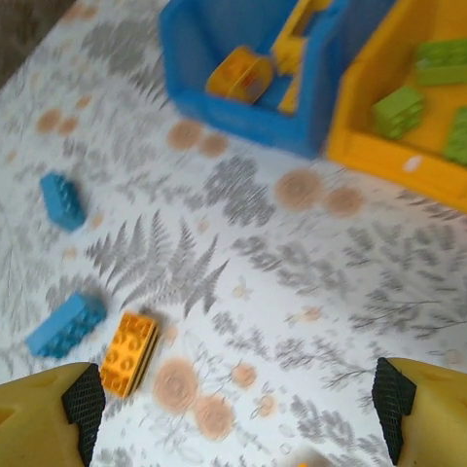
Q1. Is the blue lego @ [80, 313] closer to the image's right edge than to its left edge?
A1. No

Q2. If the gripper needs to retreat from the blue lego @ [80, 313], does it go left or right from the camera's viewpoint?
A2. Right

